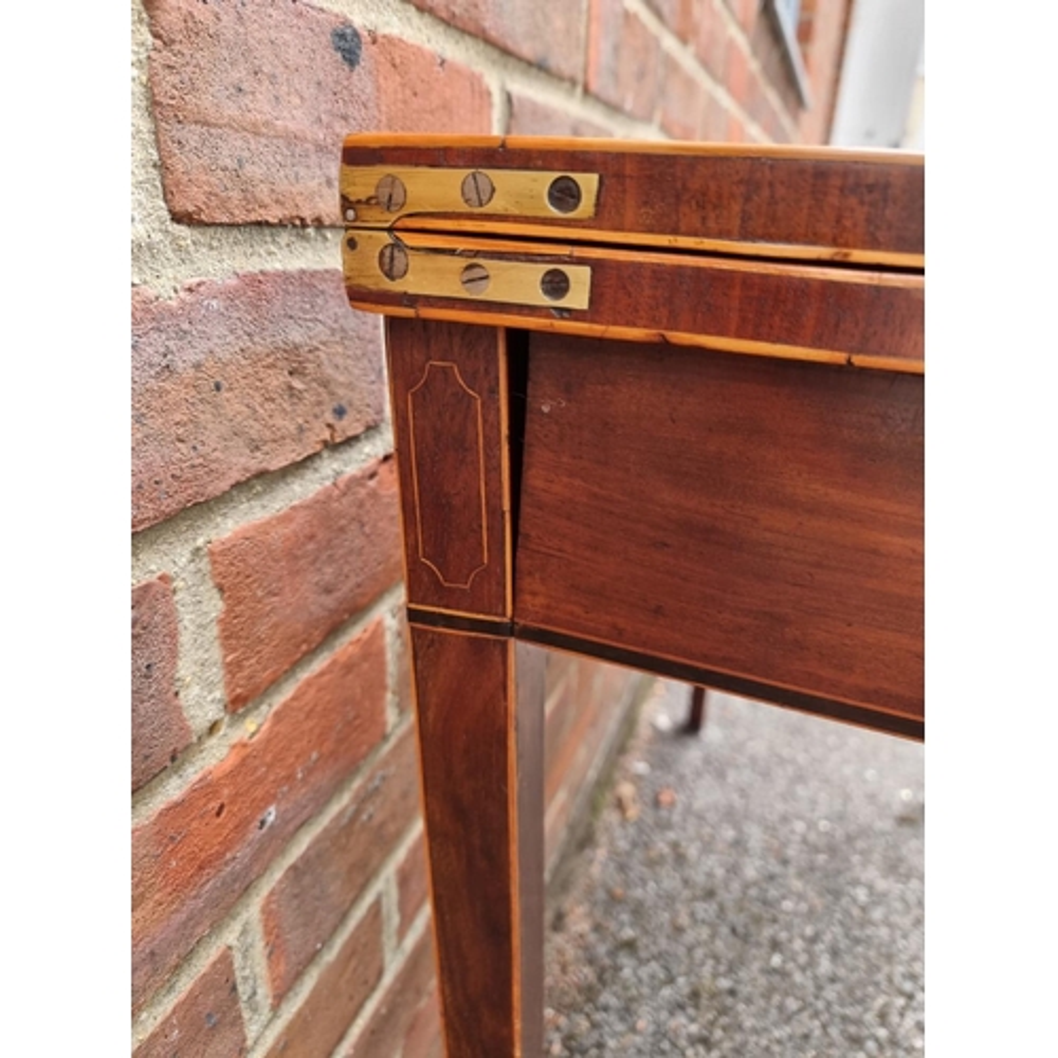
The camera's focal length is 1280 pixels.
the oval inlay panel len: 70 millimeters.
the individual red brick near (250, 805)–the oval inlay panel near (447, 475) distance: 173 millimeters.
real length of the brass hinge plate near (462, 193): 71 millimeters.
the brass hinge plate near (462, 193) depth from viewpoint: 353 millimeters.
